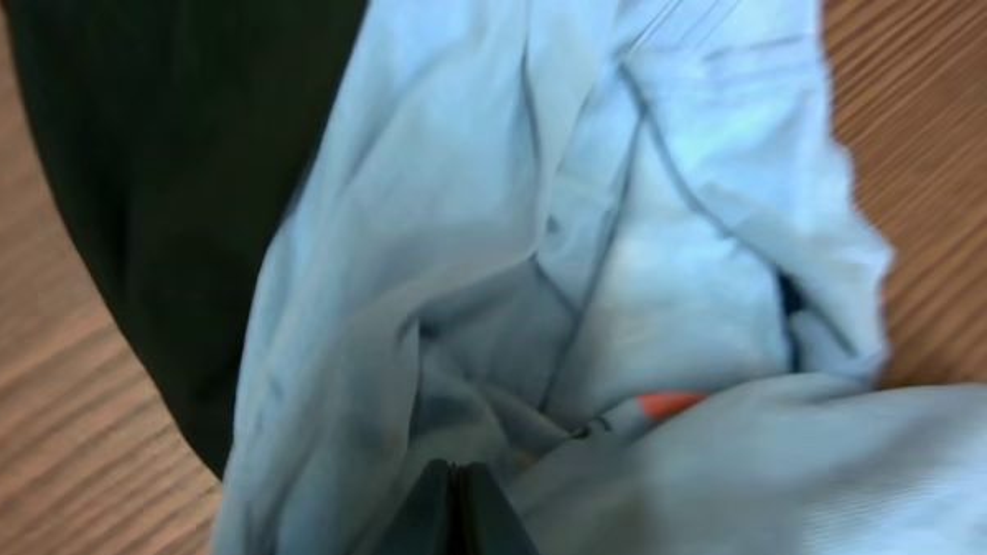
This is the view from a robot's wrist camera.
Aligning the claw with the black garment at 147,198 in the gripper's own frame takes 7.9 cm to the left and 3.7 cm up.
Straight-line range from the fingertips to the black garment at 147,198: 10.6 cm.
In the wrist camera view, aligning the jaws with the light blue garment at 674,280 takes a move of 6.9 cm to the right and 0.5 cm up.
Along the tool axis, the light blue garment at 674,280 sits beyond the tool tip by 8.4 cm.
